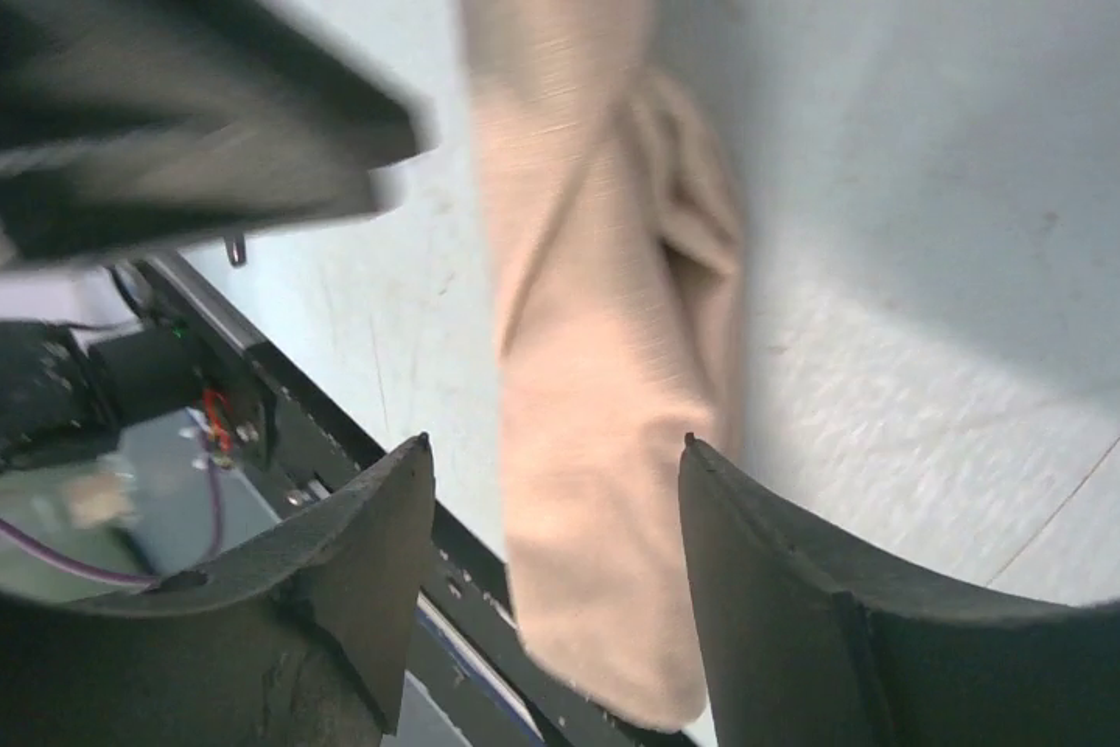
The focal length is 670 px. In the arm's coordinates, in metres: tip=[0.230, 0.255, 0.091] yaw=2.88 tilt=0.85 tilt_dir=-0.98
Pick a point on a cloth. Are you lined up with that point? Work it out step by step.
Cloth: at (609, 201)
Going straight down, the gripper lands at: (684, 379)
Gap right in the image ≈ -0.017 m
Gap up in the image ≈ 0.049 m
Image right, in the arm's axes = (cos(yaw), sin(yaw)) = (cos(2.88), sin(2.88)) = (-0.966, 0.259)
Image up, in the arm's axes = (-sin(yaw), cos(yaw)) = (-0.259, -0.966)
Move = gap right × image right + gap up × image up = -0.017 × (-0.966, 0.259) + 0.049 × (-0.259, -0.966) = (0.004, -0.052) m
New position = tip + move = (0.230, 0.255) + (0.004, -0.052) = (0.234, 0.203) m
Length of the move = √(0.004² + (-0.052)²) = 0.052 m
Lined up (within 0.02 m)? 0.052 ≥ 0.02, so no
